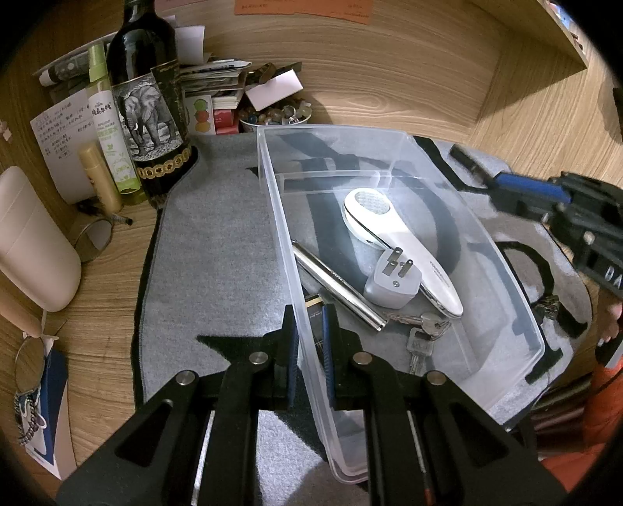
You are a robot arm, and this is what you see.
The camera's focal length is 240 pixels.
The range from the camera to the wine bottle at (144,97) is 13.4 cm.
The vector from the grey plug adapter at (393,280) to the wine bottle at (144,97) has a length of 25.5 cm.
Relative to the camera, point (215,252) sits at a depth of 20.2 cm.
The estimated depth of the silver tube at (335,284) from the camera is 17.9 cm.
